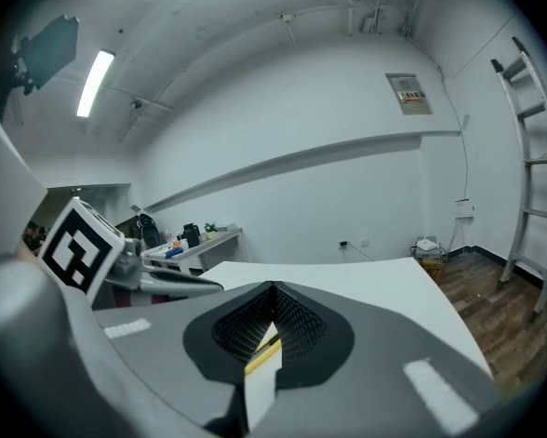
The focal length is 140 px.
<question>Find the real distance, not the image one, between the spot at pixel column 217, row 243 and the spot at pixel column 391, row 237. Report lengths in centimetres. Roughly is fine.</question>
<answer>They're about 186 centimetres apart.</answer>
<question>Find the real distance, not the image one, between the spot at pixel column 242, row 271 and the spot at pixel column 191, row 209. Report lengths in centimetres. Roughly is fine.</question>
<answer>They're about 204 centimetres apart.</answer>
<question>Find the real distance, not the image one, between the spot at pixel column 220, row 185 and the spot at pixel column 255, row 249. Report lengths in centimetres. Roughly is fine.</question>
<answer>They're about 100 centimetres apart.</answer>
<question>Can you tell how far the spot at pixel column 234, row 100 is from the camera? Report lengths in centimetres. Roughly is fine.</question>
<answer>Maybe 147 centimetres.</answer>
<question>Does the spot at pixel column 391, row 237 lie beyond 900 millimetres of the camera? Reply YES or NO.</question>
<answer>YES</answer>
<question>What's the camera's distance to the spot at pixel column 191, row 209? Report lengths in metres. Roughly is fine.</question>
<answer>Approximately 2.16 metres.</answer>
